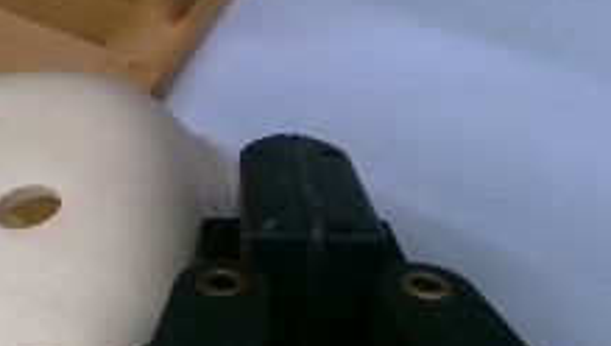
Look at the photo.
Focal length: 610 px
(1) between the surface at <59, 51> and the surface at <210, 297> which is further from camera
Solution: The surface at <59, 51>.
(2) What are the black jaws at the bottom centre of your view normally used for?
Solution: Gripping and holding objects
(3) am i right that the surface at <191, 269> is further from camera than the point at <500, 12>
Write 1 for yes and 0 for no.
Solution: 0
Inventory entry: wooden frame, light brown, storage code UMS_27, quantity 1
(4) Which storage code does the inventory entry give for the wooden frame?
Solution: The storage code given for the wooden frame is UMS_27.
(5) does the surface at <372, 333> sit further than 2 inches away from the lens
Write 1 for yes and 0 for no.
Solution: 1
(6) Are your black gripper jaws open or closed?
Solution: Closed
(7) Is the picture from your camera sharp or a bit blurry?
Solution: A bit blurry
